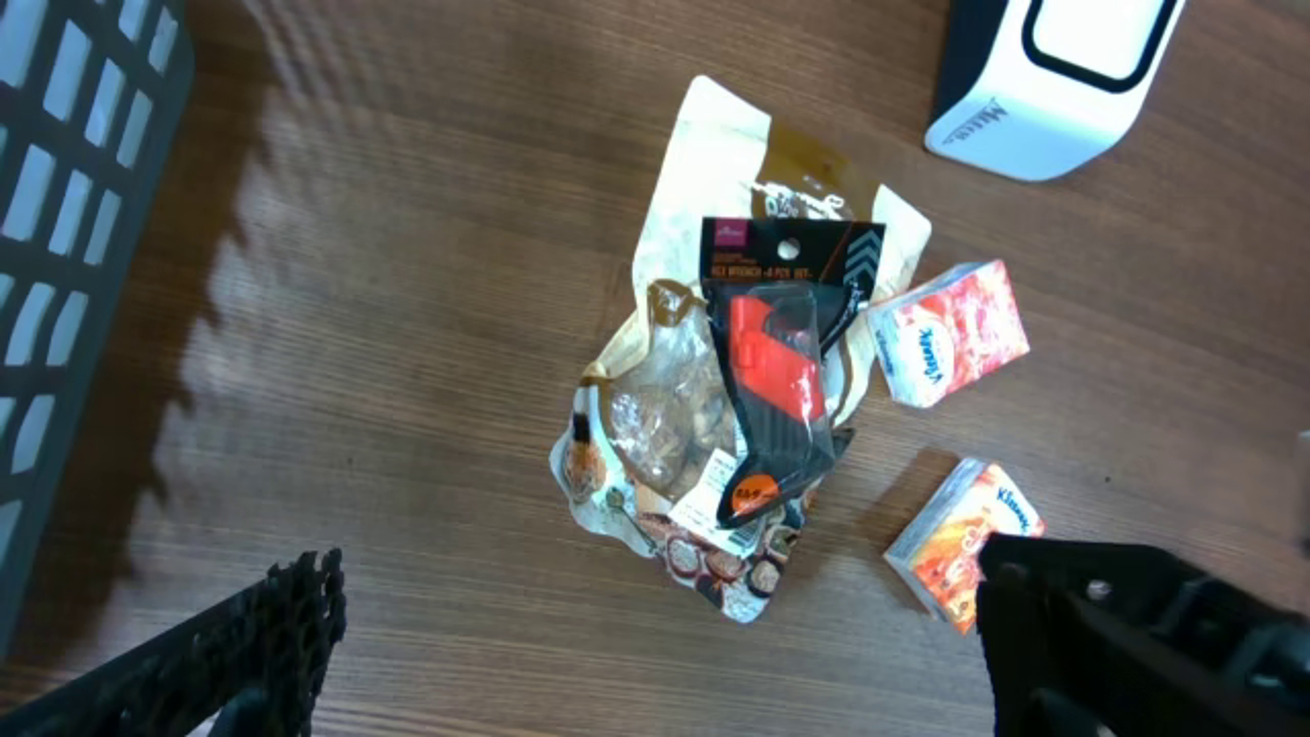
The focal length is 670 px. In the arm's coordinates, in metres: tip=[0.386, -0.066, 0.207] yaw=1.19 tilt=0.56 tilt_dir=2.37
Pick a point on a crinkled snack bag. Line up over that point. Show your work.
Crinkled snack bag: at (647, 453)
Spot straight below the gripper: (544, 471)
Gap right in the picture ≈ 0.042 m
Gap up in the picture ≈ 0.010 m
Picture right, in the arm's axes = (cos(yaw), sin(yaw)) = (cos(1.19), sin(1.19)) = (0.372, 0.928)
Picture up, in the arm's axes = (-sin(yaw), cos(yaw)) = (-0.928, 0.372)
Move = gap right × picture right + gap up × picture up = 0.042 × (0.372, 0.928) + 0.010 × (-0.928, 0.372) = (0.006, 0.043) m
Goal = tip + move = (0.386, -0.066) + (0.006, 0.043) = (0.392, -0.023) m
Distance to move = √(0.006² + 0.043²) = 0.043 m
Lined up already (within 0.02 m)? 0.043 ≥ 0.02, so no
